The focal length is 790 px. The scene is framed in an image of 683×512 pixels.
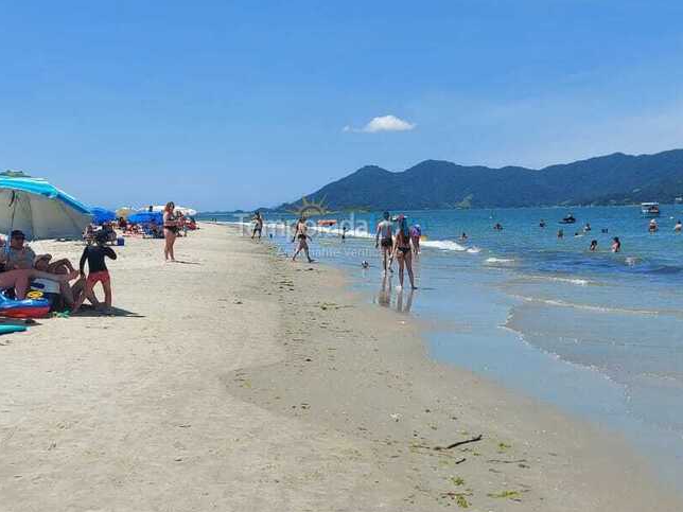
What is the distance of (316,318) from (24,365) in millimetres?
6072

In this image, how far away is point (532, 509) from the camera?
15.6 feet

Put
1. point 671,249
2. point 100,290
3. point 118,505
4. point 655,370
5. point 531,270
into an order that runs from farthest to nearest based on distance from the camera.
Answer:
point 671,249, point 531,270, point 100,290, point 655,370, point 118,505

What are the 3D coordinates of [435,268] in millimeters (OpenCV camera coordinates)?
(3298, 460, 27896)

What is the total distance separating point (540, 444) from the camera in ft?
20.3

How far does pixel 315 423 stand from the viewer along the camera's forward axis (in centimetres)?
621

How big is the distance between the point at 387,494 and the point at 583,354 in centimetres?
624

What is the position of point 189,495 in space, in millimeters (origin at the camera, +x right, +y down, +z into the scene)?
(-857, 1352, 4427)

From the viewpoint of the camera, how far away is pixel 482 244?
51.0m

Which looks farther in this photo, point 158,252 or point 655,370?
point 158,252

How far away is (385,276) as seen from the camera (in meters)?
18.5

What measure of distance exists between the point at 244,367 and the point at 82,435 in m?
2.89

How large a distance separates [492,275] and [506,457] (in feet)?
64.8

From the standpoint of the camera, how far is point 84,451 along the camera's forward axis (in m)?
5.09

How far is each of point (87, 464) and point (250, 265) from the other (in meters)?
20.6

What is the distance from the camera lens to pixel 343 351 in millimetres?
9908

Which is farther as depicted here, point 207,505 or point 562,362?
point 562,362

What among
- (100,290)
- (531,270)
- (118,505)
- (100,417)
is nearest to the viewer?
(118,505)

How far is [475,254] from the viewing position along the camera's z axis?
3865 centimetres

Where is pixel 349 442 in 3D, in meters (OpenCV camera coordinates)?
(0.06, 1.37, 5.77)

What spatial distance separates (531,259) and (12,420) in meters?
31.0

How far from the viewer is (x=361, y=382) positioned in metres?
8.03

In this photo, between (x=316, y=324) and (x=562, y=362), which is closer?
(x=562, y=362)
